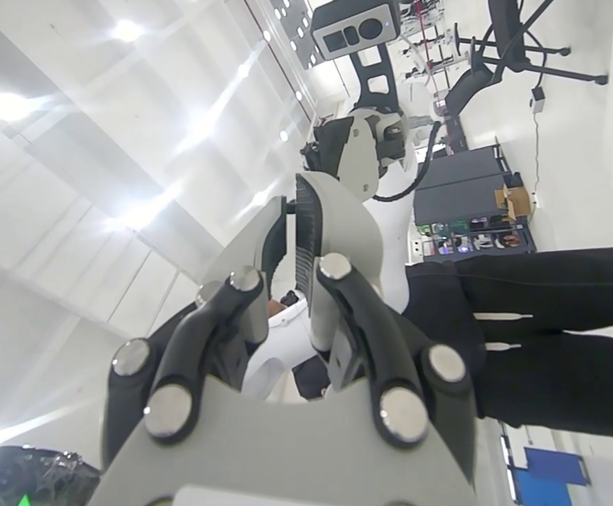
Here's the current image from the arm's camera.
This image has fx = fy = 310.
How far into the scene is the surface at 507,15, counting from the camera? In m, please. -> 1.578 m.
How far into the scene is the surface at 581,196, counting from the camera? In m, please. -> 2.398 m.
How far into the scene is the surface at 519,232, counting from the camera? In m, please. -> 4.143 m.
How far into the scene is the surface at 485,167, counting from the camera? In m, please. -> 4.349 m.
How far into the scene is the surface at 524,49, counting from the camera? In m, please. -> 1.638 m.
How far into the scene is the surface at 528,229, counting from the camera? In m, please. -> 4.128 m.
